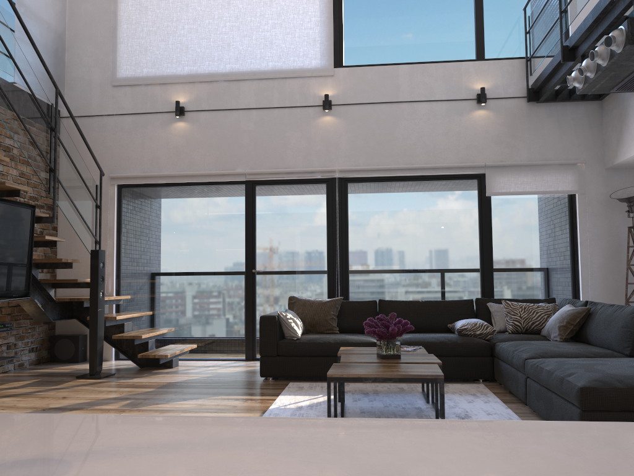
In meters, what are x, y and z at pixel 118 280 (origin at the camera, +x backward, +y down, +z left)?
(-6.39, 0.40, 2.31)

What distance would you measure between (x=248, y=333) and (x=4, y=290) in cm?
270

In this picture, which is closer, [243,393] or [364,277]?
[243,393]

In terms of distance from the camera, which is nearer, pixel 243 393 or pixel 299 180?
pixel 243 393

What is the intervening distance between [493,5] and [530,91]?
3.61 ft

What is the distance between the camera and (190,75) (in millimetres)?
6405

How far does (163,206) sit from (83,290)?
1.35 meters

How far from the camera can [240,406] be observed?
3876 millimetres

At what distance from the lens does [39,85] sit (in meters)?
4.54

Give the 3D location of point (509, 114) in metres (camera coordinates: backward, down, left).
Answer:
(-6.01, -1.44, -2.11)

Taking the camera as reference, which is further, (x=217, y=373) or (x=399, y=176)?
(x=399, y=176)

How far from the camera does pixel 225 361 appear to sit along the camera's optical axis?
20.1ft

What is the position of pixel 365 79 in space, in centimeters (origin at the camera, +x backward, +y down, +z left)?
(-620, -188, -55)

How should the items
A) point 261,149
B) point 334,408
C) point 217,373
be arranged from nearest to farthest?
point 334,408 → point 217,373 → point 261,149

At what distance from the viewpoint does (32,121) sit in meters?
4.43

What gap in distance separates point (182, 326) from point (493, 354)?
344cm

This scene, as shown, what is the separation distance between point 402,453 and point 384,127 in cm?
587

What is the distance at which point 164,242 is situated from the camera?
21.0ft

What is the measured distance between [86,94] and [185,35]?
4.52 ft

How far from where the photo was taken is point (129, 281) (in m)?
6.40

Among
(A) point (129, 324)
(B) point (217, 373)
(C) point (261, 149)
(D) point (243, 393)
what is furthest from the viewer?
(C) point (261, 149)

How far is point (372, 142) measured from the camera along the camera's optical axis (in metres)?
6.15

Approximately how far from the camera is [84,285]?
17.7 feet
